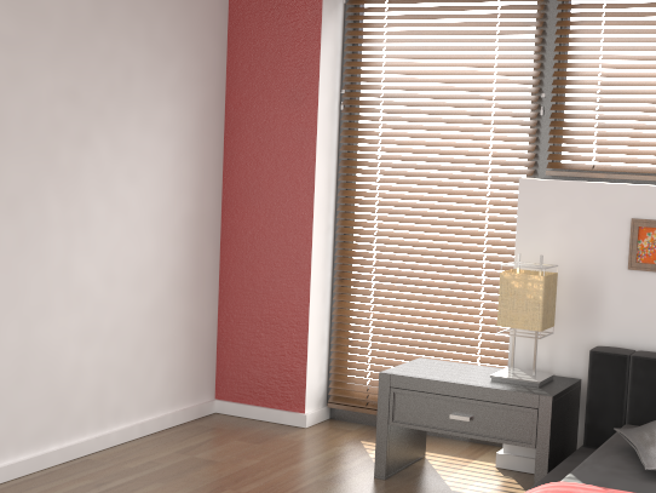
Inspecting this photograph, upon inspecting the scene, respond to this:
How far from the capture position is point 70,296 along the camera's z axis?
427cm

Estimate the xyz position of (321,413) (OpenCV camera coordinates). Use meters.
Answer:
(-0.03, 0.79, 5.08)

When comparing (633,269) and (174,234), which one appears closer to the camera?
(633,269)

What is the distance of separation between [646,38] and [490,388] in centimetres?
159

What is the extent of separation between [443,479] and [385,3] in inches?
85.4

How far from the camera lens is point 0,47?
3.86 metres

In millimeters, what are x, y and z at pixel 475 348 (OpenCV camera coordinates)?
(658, 455, 4761)

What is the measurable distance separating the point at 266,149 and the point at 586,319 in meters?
1.70

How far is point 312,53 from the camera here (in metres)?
4.86

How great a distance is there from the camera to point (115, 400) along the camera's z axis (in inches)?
179

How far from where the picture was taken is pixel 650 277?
4089 millimetres

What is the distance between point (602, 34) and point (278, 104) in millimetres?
1486

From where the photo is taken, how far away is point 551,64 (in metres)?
4.55

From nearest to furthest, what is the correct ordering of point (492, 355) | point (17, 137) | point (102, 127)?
1. point (17, 137)
2. point (102, 127)
3. point (492, 355)

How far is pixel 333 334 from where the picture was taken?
5081 mm

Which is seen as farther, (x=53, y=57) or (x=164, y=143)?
(x=164, y=143)

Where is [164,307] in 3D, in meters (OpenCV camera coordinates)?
(-0.72, 0.27, 4.80)

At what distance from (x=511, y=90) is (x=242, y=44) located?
129 centimetres

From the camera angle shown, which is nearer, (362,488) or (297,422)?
(362,488)

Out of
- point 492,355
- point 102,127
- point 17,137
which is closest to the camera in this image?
point 17,137

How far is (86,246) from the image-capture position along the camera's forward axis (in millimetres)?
4326

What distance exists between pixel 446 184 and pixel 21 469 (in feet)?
6.97

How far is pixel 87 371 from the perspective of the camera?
4.39 m
